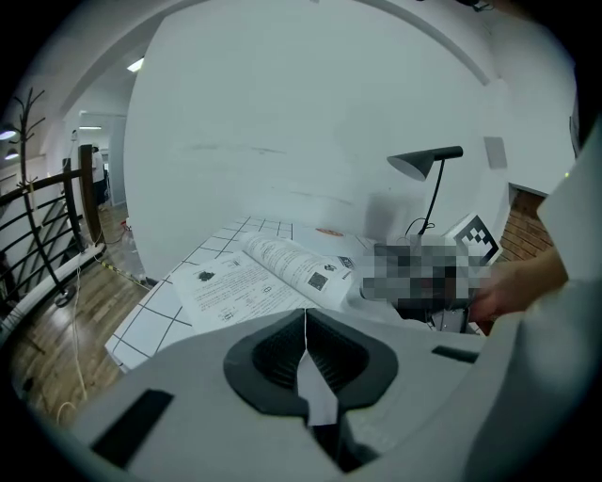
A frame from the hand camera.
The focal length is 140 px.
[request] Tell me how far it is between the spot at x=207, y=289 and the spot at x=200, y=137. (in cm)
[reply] 68
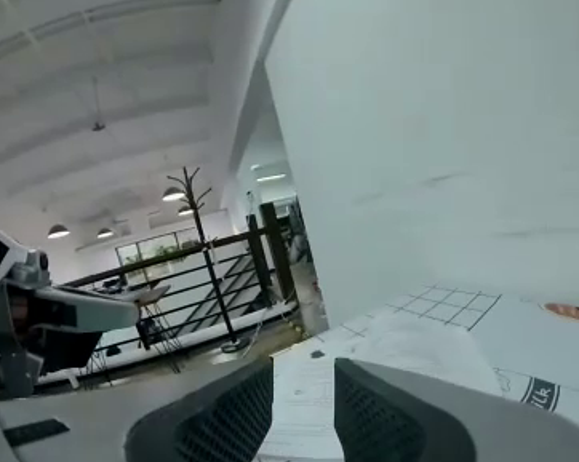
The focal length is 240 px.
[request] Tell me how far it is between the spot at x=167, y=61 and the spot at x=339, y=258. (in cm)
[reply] 350
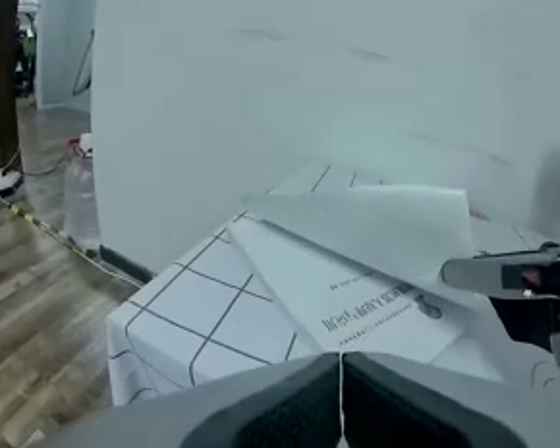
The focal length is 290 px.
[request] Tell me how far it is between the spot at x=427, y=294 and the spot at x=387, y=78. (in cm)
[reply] 54
